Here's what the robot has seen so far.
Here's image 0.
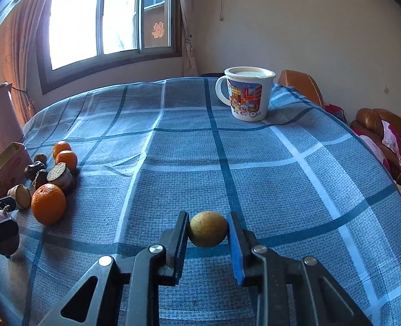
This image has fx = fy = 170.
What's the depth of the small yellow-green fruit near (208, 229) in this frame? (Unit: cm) 9.9 centimetres
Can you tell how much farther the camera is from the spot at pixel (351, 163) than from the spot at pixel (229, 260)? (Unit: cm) 3.0 centimetres
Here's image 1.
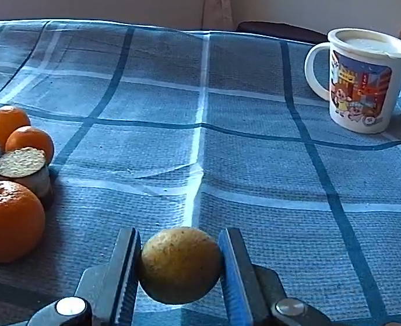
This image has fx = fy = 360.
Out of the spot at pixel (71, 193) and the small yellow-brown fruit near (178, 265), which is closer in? The small yellow-brown fruit near (178, 265)
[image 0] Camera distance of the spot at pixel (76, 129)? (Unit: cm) 30.1 centimetres
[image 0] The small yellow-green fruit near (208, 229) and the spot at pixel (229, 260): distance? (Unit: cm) 3.9 centimetres
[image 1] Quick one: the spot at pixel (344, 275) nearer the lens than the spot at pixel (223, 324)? No
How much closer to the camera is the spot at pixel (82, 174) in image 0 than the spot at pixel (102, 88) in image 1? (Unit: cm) 19.8 centimetres
